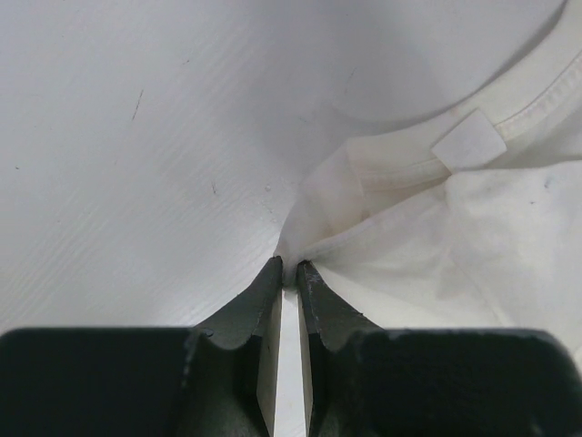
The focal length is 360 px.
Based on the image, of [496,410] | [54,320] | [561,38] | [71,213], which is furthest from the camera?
[54,320]

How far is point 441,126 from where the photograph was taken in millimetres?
172

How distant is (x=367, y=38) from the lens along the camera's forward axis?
6.48 inches

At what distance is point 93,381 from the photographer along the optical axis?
31 millimetres

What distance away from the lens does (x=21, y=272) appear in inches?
9.17

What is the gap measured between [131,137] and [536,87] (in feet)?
0.664

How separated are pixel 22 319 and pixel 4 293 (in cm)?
2.2

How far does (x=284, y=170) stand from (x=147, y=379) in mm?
165

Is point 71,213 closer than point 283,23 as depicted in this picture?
No

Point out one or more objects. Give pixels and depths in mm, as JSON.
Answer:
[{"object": "cloth", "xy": [473, 228], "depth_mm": 178}]

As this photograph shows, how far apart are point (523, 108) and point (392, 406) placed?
0.179 meters

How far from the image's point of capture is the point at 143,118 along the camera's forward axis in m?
0.187

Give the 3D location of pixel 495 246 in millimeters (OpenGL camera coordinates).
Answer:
(102, -11, -178)

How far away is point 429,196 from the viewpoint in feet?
0.586

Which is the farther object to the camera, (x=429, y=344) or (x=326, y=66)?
(x=326, y=66)

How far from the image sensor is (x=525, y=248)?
0.580 ft

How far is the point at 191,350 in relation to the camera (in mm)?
39

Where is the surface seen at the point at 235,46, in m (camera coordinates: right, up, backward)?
(-0.028, 0.085, -0.170)
